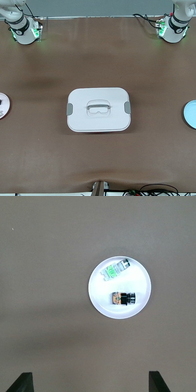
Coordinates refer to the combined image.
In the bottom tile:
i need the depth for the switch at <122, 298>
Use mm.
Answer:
~568 millimeters
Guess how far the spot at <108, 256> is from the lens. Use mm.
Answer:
~585 millimeters
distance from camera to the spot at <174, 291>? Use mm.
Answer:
~592 millimeters
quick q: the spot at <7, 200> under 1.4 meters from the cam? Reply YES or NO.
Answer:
YES
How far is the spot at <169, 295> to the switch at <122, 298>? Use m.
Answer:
~0.149 meters
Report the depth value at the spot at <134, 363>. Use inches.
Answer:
~24.3 inches
